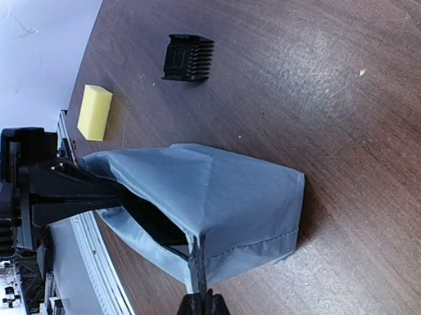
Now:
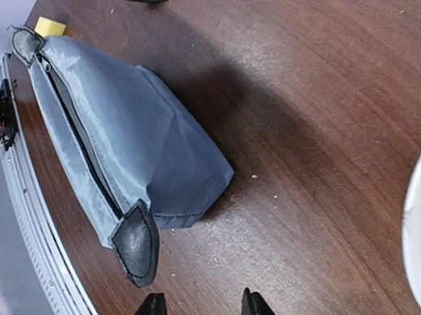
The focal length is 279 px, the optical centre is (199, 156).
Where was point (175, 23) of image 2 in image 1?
[218, 107]
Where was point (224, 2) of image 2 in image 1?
[266, 84]
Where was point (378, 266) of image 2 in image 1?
out of view
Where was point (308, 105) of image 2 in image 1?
[361, 215]
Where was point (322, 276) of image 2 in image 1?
out of view
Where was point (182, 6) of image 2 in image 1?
[222, 86]
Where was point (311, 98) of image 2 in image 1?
[365, 208]
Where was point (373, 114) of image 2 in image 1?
out of view
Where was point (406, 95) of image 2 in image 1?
out of view
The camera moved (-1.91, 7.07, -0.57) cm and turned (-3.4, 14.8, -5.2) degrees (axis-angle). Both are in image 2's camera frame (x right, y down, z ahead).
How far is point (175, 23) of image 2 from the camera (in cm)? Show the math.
In image 1: (218, 107)
Lens distortion: too large to triangulate
Depth by eye ≈ 25.4 cm
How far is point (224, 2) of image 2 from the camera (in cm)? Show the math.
In image 1: (266, 84)
Lens distortion: too large to triangulate
Depth by eye ≈ 22.4 cm
